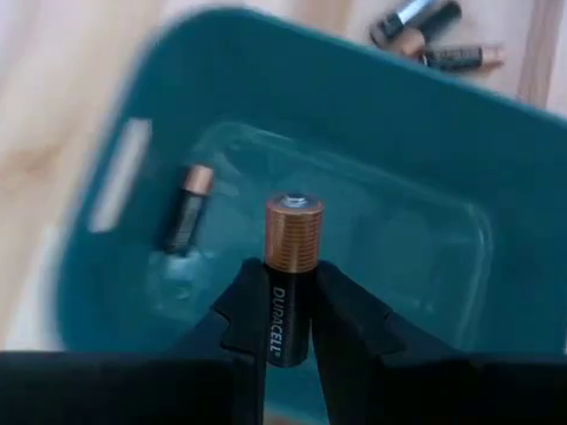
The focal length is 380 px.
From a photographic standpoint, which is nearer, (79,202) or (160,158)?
(79,202)

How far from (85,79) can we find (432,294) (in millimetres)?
235

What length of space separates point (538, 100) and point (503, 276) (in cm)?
12.2

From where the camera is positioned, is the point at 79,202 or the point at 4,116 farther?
the point at 4,116

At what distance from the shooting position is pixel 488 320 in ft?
0.678

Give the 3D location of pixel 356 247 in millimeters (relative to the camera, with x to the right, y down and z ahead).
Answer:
(40, 20, 219)

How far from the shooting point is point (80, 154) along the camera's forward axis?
0.685 ft

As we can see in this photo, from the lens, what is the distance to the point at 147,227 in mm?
192

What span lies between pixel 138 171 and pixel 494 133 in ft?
0.530

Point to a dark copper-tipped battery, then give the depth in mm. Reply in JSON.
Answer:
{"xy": [289, 274], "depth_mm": 97}

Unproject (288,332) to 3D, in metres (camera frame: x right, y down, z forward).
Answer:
(0.001, 0.031, 0.100)

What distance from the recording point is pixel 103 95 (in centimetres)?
21.6

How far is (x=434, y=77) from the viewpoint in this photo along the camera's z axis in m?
0.158

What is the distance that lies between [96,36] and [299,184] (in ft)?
0.493

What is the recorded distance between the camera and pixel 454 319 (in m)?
0.219

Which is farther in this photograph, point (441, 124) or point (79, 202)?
point (441, 124)

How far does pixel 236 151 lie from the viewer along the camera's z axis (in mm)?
217

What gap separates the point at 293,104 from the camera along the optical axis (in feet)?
0.648
